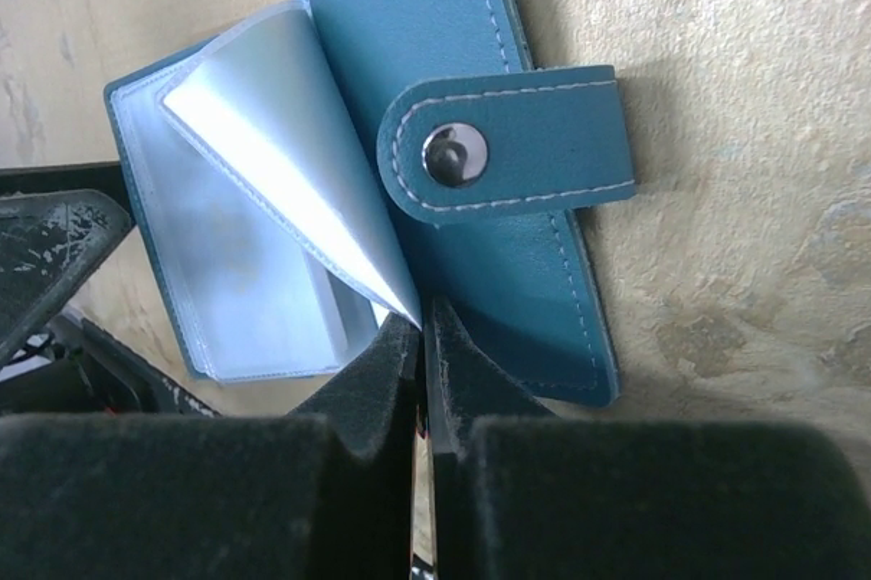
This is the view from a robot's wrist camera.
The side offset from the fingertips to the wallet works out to 0.1 cm left.
